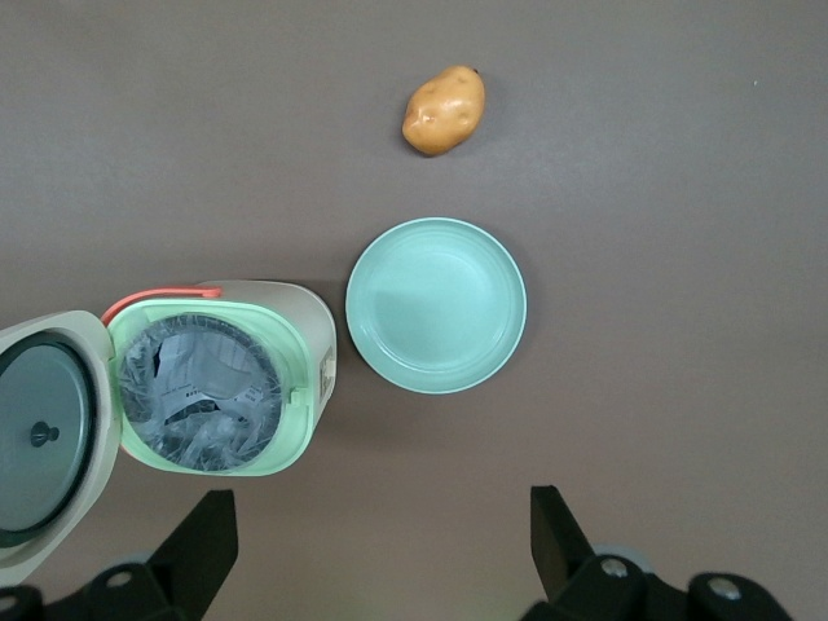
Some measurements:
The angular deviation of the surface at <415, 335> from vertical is 87 degrees.
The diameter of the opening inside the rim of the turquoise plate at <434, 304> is 187 millimeters.
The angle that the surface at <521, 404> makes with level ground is 0 degrees.
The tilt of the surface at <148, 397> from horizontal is 1 degree.
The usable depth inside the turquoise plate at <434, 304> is 16 millimeters.
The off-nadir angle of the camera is 12 degrees.
